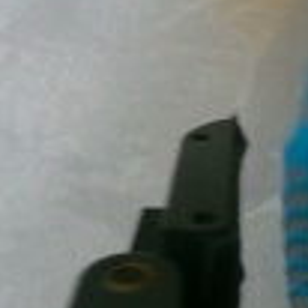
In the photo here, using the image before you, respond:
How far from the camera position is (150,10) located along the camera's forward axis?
7.07 inches

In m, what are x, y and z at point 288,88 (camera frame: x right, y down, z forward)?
(0.033, -0.016, 0.156)

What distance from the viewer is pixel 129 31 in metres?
0.180

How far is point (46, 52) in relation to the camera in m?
0.188

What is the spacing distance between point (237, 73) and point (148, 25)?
3.1cm

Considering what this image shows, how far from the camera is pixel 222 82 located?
0.536ft

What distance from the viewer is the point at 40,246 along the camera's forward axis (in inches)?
6.52

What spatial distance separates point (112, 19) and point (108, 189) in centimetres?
5.0

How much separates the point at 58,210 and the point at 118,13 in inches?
2.26

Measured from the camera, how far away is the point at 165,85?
6.66 inches

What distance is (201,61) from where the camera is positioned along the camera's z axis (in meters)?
0.168

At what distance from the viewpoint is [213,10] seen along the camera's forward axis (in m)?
0.172

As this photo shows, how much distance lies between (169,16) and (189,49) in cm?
1.3

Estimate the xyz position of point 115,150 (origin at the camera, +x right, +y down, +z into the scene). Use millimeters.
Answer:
(-9, -1, 168)

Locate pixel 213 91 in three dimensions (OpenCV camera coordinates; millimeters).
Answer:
(16, -16, 163)

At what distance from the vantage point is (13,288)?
164 millimetres

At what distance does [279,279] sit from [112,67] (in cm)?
7.6
